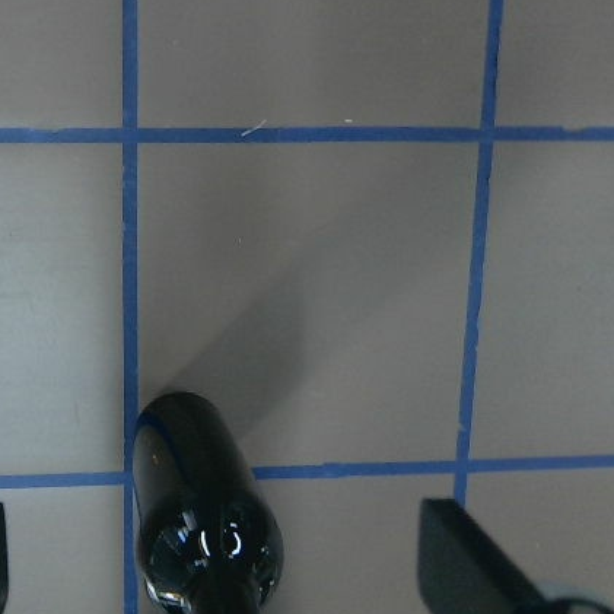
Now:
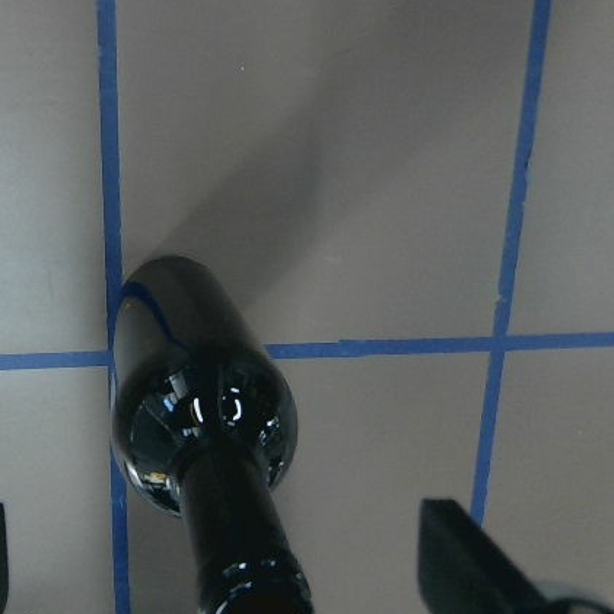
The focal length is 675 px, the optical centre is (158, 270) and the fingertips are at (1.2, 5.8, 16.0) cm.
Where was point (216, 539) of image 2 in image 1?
out of view
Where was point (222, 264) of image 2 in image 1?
[223, 399]
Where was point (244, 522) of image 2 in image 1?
out of view
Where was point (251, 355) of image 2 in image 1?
[247, 495]
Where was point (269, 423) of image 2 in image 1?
[261, 550]
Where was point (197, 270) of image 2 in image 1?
[203, 406]
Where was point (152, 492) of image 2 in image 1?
[166, 607]
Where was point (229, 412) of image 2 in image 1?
[229, 546]
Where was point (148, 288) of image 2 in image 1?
[163, 421]
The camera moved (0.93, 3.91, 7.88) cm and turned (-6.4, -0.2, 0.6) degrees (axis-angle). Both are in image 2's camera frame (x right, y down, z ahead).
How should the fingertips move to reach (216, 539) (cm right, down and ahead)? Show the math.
Match in image 1: out of view, so can't triangulate
Depth by eye ≈ 18.8 cm
Right of the camera = (x - centre x) · depth / focal length = (216 - 158) · 18.8 / 675 = 1.6 cm
Down from the camera = (y - centre y) · depth / focal length = (539 - 270) · 18.8 / 675 = 7.5 cm
Offset = (right, down, depth) - fingertips = (1.6, 7.5, 18.8) - (1.2, 5.8, 16.0) = (0.4, 1.7, 2.8) cm
Is that point where the fingertips would close? no
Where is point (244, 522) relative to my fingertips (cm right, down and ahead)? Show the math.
Match in image 1: out of view, so can't triangulate
Depth by eye ≈ 19.1 cm
Right of the camera = (x - centre x) · depth / focal length = (244 - 158) · 19.1 / 675 = 2.4 cm
Down from the camera = (y - centre y) · depth / focal length = (522 - 270) · 19.1 / 675 = 7.1 cm
Offset = (right, down, depth) - fingertips = (2.4, 7.1, 19.1) - (1.2, 5.8, 16.0) = (1.2, 1.3, 3.1) cm
Is that point where the fingertips would close? no
